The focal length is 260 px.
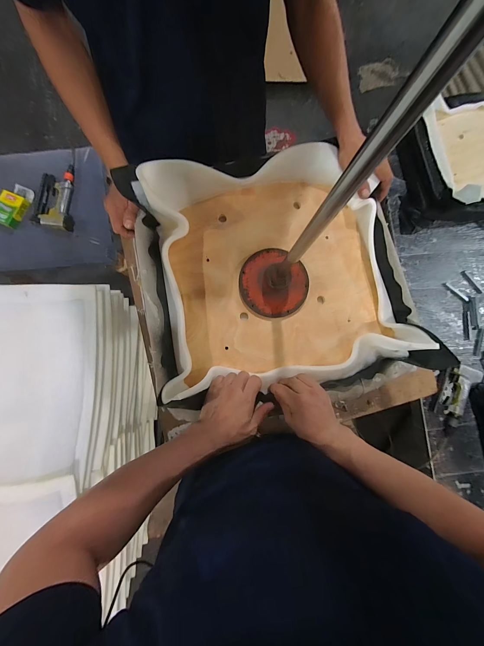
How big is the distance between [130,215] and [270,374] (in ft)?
1.42

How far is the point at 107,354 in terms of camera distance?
875 millimetres

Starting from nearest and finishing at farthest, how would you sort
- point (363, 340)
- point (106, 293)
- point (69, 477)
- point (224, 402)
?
1. point (224, 402)
2. point (363, 340)
3. point (69, 477)
4. point (106, 293)

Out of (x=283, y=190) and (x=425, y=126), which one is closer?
(x=283, y=190)

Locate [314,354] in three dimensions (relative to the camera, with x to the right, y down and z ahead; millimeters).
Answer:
(149, 66, 530)

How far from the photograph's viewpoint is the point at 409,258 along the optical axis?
93.9 centimetres

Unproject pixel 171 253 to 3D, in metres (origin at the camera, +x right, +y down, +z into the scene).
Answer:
(-0.147, -0.145, 0.533)

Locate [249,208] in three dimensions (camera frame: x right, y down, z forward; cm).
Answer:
(1.6, -24.9, 55.6)

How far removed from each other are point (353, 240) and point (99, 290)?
2.504 ft

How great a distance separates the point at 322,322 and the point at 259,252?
0.20 m

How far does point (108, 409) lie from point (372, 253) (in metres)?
0.91

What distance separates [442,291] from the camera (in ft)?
3.06

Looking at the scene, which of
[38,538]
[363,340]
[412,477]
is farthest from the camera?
[363,340]

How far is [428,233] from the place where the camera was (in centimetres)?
95.9

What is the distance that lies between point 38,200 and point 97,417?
774 mm

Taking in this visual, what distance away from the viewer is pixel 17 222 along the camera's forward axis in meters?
0.89

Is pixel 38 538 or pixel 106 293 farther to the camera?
pixel 106 293

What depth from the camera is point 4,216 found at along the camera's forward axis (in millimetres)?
864

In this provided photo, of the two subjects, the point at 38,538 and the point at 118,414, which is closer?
the point at 38,538

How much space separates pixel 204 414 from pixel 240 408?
0.06 m

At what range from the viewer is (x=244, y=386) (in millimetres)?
468

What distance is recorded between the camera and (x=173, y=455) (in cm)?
39.1

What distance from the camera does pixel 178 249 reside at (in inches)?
21.15
